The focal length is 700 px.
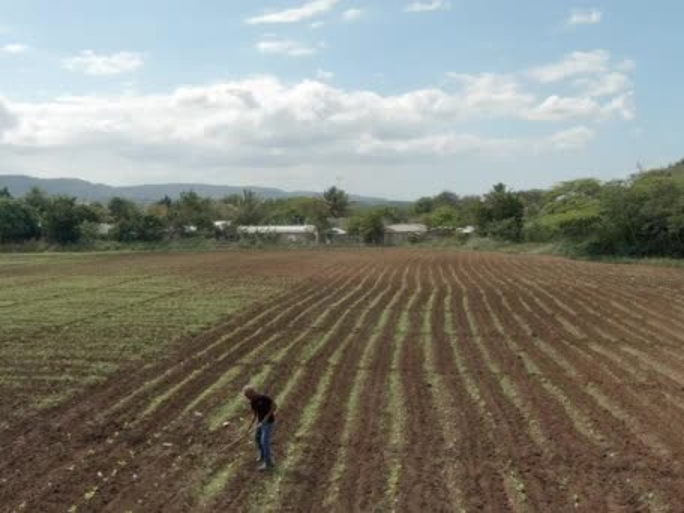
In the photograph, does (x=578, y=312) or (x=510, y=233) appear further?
(x=510, y=233)

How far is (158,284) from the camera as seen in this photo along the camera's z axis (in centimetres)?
3483

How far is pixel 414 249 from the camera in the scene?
75.3 metres

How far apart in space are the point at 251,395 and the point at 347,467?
1.68 meters

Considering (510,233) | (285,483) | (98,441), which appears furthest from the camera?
(510,233)

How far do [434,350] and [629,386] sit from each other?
15.9 ft

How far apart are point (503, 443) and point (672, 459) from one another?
7.70ft

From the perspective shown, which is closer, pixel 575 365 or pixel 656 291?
pixel 575 365

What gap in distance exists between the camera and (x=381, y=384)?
46.3 ft

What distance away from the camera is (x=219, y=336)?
19.7 meters

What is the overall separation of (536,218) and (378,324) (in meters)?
53.6

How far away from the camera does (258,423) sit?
32.4 feet

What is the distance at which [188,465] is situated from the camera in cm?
1007

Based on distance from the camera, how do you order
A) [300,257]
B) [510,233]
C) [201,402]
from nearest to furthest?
[201,402]
[300,257]
[510,233]

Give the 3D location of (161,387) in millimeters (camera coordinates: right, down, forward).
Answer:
(-3657, 2657, 14188)

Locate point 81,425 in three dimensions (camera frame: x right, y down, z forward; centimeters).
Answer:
(-441, 286, 1186)

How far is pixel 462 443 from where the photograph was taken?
10.7 m

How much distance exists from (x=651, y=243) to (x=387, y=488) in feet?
152

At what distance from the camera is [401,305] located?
2596 cm

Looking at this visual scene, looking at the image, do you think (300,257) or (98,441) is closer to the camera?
(98,441)

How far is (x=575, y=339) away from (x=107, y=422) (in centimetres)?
1232

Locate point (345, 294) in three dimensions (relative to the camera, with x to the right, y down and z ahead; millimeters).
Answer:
(155, 1600, 29362)

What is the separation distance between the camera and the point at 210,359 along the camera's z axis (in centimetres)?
1674
